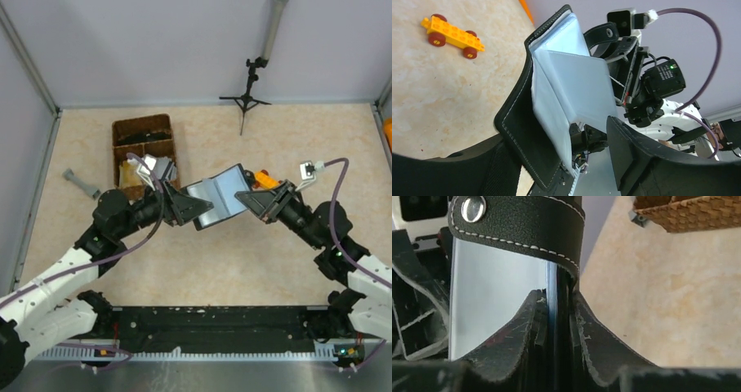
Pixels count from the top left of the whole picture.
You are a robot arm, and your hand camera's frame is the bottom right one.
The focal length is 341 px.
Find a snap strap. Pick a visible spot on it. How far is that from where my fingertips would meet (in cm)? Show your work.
Where the fingertips would meet: pixel (557, 296), depth ≈ 14.9 cm
Snap strap: pixel (517, 221), depth ≈ 11.1 cm
Ahead = object depth − fingertip depth = 11.1 − 14.9 = -3.8 cm
Right of the fingertips ≈ -1.2 cm
Down from the fingertips ≈ -3.0 cm
Distance = √(ahead² + right² + down²) = √((-3.8)² + (-1.2)² + (-3.0)²) = 5.0 cm
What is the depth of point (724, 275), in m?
0.42
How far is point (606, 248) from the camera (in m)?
0.74
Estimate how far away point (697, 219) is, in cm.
44.7
